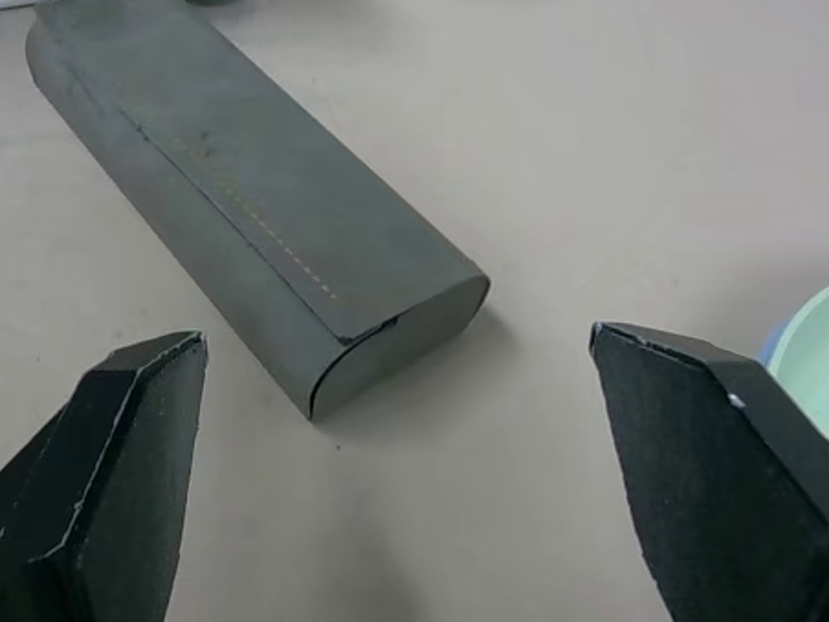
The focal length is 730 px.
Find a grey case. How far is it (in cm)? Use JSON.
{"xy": [340, 287], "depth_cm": 15.6}
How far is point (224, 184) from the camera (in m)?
0.175
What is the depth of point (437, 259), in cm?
16.8
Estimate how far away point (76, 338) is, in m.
0.172
